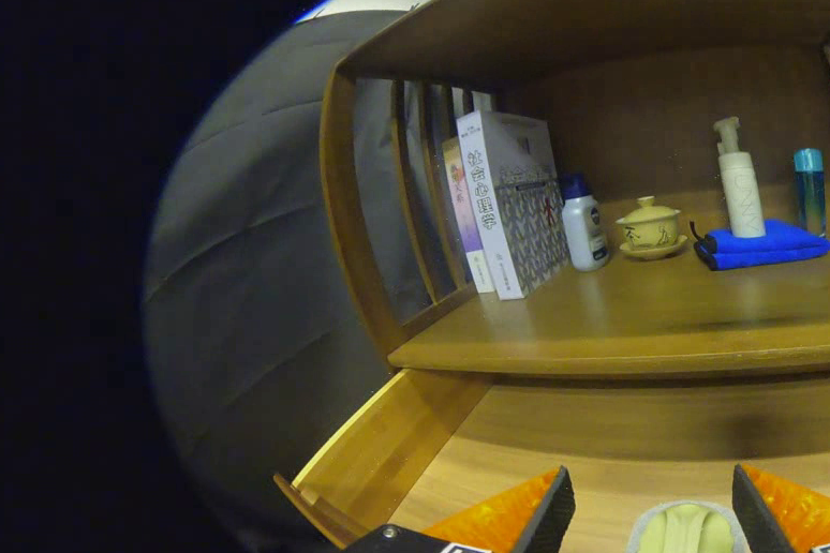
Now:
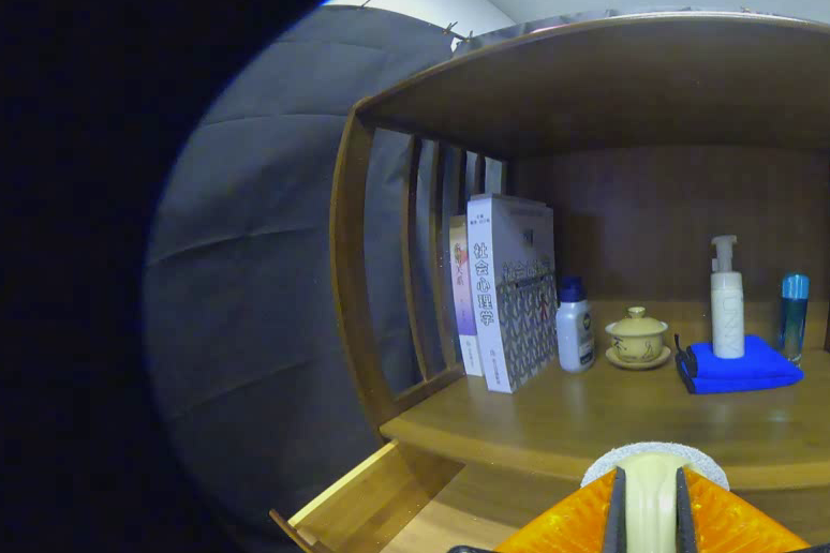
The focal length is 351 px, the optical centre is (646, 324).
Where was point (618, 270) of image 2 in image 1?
[622, 173]
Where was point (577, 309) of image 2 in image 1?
[583, 203]
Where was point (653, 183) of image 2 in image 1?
[644, 87]
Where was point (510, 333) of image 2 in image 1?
[516, 235]
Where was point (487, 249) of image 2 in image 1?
[481, 155]
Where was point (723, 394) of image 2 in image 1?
[748, 268]
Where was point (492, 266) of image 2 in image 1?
[488, 170]
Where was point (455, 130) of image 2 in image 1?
[436, 68]
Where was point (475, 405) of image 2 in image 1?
[489, 318]
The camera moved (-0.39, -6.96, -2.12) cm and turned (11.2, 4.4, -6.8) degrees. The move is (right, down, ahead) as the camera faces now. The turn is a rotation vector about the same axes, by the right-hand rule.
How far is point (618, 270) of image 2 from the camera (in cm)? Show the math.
In image 1: (622, 173)
Lens distortion: too large to triangulate
Depth by eye ≈ 53.6 cm
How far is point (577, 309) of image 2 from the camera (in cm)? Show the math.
In image 1: (583, 203)
Lens distortion: too large to triangulate
Depth by eye ≈ 42.6 cm
